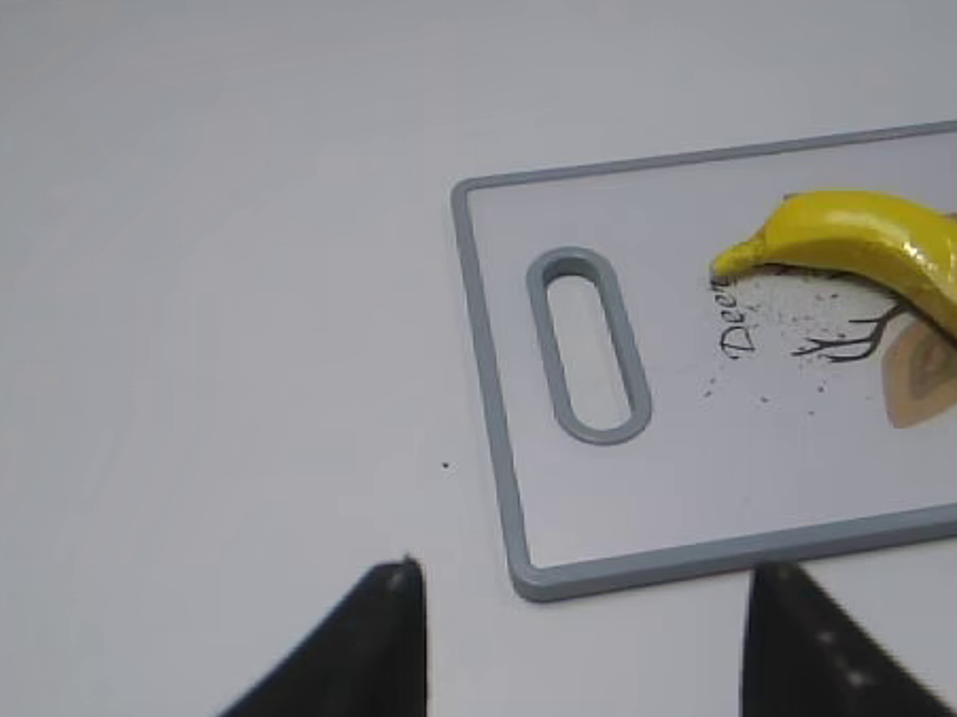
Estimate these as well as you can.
How far is the cutting board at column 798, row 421 from where the fingertips are (mm)? Roughly is fine. 302 millimetres
